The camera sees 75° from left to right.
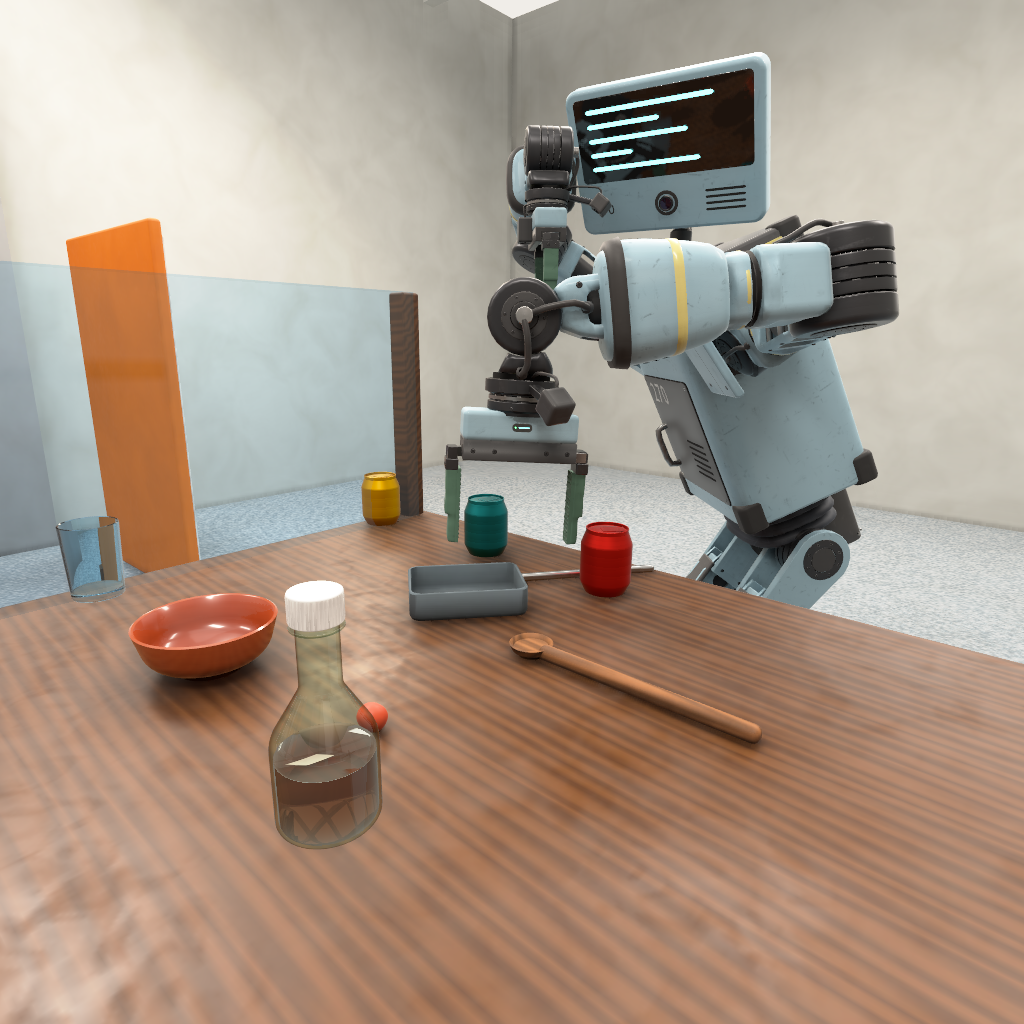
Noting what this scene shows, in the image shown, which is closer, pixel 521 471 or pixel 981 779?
pixel 981 779

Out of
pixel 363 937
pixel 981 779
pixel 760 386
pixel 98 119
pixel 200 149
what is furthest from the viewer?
pixel 200 149

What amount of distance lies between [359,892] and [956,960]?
0.259 metres

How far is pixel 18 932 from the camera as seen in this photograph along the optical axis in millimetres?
286

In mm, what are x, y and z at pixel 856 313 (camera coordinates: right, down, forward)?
(313, -180, 600)

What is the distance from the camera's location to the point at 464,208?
5838mm

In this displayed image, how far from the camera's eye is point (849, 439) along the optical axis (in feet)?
3.639

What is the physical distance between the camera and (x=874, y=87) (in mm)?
4228

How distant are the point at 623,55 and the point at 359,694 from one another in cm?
618.3

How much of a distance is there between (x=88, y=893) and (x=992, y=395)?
505.7 cm

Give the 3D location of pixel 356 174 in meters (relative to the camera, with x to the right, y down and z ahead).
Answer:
(-1.171, -2.542, 4.978)

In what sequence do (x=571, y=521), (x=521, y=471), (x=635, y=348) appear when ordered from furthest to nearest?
(x=521, y=471), (x=571, y=521), (x=635, y=348)

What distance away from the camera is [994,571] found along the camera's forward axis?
3427 mm

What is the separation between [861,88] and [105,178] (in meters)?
4.684

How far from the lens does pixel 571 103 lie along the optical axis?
1.060 meters

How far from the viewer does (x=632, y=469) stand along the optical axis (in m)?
5.926

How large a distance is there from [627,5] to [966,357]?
12.198ft

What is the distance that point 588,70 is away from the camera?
18.025 feet

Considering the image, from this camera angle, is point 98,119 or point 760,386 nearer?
point 760,386

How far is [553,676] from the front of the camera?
0.508 m

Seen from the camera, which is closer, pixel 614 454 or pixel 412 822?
pixel 412 822

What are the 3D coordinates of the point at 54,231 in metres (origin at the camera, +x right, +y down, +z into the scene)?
(-2.520, -1.545, 3.641)

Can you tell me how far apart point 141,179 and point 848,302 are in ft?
14.815
